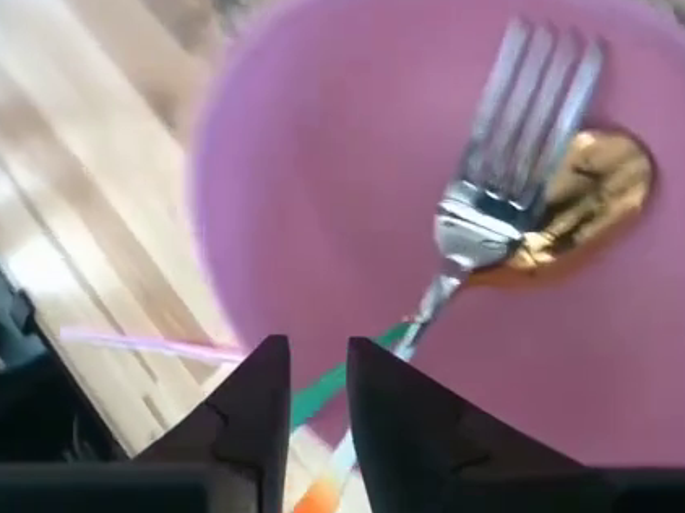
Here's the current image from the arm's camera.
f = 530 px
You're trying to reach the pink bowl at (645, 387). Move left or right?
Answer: I'm going with right.
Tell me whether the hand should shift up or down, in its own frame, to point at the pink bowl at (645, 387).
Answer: It's down.
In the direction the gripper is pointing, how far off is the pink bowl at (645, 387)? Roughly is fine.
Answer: 4 cm forward.
